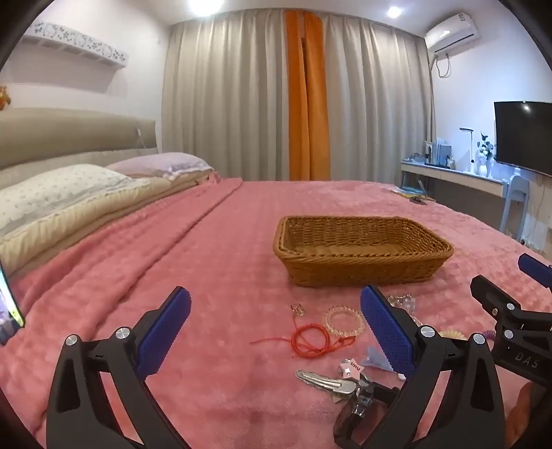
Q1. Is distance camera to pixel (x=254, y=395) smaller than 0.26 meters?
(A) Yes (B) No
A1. A

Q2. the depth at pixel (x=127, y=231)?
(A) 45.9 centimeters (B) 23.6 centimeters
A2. A

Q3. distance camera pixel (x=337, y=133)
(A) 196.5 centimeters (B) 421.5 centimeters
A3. A

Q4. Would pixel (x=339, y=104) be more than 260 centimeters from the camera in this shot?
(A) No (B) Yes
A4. A

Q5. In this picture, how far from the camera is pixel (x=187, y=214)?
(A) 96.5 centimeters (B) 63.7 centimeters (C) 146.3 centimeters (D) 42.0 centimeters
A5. B

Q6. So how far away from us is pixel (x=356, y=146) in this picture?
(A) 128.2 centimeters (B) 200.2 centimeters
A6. B

